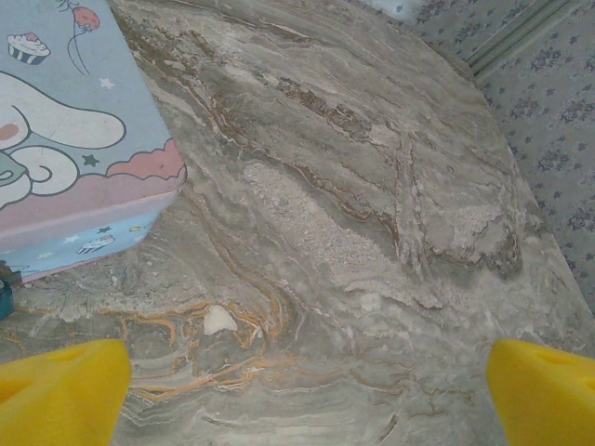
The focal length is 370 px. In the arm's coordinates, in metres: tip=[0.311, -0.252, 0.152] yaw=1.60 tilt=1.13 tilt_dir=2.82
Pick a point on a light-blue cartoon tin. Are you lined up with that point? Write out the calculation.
Light-blue cartoon tin: pixel (65, 139)
Spot straight below the gripper: (149, 402)
Error right in the image: about -0.073 m
Error up in the image: about 0.081 m
Image right, in the arm's axes = (cos(yaw), sin(yaw)) = (cos(1.60), sin(1.60)) = (-0.029, 1.000)
Image up, in the arm's axes = (-sin(yaw), cos(yaw)) = (-1.000, -0.029)
Move = error right * image right + error up * image up = -0.073 * (-0.029, 1.000) + 0.081 * (-1.000, -0.029) = (-0.079, -0.075) m
Goal = tip + move = (0.311, -0.252) + (-0.079, -0.075) = (0.232, -0.327) m
Length of the move = sqrt((-0.079)^2 + (-0.075)^2) = 0.109 m
Lined up (within 0.02 m)? 0.109 >= 0.02, so no
